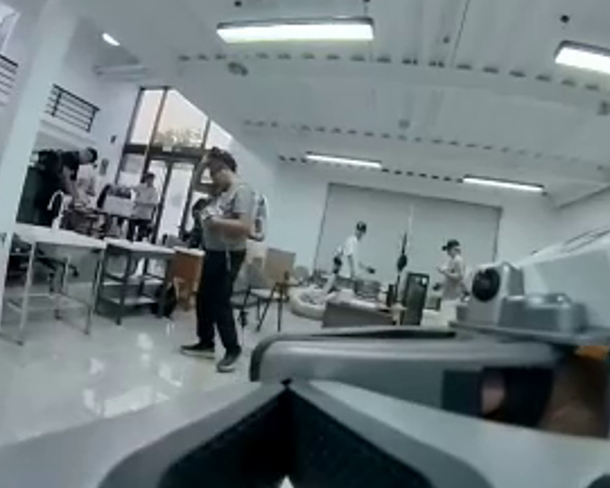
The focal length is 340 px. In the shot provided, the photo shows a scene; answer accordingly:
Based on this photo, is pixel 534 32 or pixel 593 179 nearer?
pixel 534 32

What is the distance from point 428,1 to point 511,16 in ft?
2.002

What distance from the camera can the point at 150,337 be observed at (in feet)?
9.510

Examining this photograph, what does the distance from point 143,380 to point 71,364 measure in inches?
19.54

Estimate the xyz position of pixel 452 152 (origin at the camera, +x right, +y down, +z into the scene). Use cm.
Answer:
(205.9, -124.1, 443.6)

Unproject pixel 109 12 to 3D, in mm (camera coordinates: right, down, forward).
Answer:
(-1645, -1960, 2244)

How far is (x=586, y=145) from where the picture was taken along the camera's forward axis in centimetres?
346.5

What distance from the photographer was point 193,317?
400.7cm

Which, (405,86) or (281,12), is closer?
(281,12)

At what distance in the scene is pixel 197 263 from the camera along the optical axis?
14.267ft

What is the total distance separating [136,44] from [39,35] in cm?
103.1

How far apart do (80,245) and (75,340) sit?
0.756 m

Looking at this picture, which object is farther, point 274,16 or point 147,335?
point 147,335

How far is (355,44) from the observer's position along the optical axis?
2.654 meters

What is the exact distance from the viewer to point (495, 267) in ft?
0.548

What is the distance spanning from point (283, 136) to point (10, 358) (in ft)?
13.437

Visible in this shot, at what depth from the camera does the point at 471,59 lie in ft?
8.304

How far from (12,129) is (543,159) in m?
5.816

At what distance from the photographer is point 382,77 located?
9.405 ft

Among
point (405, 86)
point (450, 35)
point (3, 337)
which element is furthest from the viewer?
point (405, 86)

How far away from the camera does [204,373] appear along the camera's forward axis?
8.084 ft

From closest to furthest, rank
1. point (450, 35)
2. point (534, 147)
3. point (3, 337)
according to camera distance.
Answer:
point (3, 337)
point (450, 35)
point (534, 147)

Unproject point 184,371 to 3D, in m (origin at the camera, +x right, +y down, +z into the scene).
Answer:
(-0.891, 0.970, 2.394)
